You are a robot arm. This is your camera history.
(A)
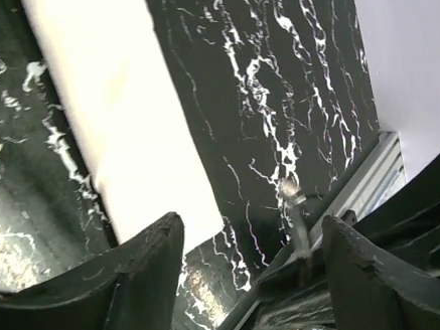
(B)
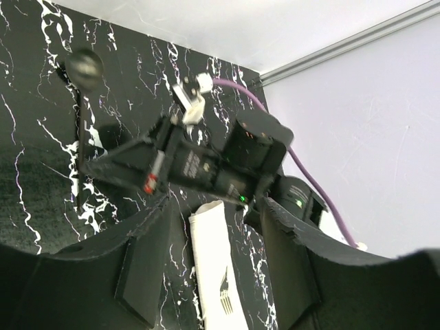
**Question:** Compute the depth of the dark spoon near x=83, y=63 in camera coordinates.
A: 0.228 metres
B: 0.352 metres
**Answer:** B

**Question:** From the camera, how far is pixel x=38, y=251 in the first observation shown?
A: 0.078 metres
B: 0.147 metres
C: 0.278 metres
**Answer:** C

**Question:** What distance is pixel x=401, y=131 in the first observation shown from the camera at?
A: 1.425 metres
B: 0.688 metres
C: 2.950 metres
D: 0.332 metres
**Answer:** B

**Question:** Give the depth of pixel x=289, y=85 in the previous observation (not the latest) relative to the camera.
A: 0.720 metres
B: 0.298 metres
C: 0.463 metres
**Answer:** C

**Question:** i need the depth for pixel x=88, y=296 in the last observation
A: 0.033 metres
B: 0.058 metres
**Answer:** B

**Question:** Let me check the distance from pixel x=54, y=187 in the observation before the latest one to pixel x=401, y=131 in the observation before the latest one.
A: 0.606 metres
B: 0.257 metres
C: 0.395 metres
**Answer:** A

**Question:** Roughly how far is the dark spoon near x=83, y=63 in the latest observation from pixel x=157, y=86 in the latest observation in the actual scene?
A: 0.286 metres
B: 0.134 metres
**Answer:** B

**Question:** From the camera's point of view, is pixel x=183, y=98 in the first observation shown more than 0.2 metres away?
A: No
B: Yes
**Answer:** B

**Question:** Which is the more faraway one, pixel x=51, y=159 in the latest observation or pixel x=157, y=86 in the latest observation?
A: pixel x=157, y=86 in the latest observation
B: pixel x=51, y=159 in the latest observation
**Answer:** A

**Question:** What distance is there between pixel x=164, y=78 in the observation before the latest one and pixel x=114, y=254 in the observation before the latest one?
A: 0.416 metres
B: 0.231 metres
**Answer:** B

